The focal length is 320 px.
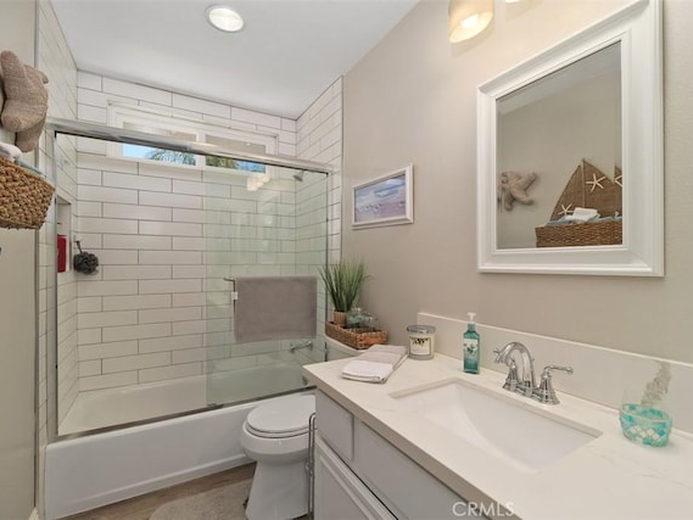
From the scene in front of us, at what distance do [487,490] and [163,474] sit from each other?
1833mm

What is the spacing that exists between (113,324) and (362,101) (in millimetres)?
2277

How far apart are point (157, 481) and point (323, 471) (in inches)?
46.8

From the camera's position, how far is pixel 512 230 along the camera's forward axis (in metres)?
1.08

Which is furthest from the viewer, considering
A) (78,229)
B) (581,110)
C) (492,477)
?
(78,229)

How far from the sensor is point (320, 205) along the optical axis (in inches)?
92.7

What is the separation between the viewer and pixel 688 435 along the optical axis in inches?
26.8

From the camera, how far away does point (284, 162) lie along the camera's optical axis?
2.18 meters

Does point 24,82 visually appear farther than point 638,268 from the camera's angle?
Yes

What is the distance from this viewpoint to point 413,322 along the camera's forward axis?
1.52 meters

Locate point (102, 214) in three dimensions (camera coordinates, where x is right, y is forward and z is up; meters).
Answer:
(-1.68, 2.30, 0.31)

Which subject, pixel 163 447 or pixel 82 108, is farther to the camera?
pixel 82 108

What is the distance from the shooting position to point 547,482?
54 centimetres

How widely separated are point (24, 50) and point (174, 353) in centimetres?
193

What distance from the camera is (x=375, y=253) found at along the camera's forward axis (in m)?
1.82

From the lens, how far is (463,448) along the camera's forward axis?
656 millimetres

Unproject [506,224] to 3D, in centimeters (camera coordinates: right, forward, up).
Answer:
(56, 110, 12)

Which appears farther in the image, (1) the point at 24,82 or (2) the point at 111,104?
(2) the point at 111,104

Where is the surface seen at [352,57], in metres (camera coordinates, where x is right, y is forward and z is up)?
(0.04, 1.97, 1.24)

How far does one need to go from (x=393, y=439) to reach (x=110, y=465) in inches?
65.5

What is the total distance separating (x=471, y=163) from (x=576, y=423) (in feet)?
2.97

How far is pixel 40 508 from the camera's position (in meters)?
1.49

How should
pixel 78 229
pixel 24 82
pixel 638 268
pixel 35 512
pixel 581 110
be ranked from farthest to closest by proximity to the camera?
pixel 78 229, pixel 35 512, pixel 24 82, pixel 581 110, pixel 638 268
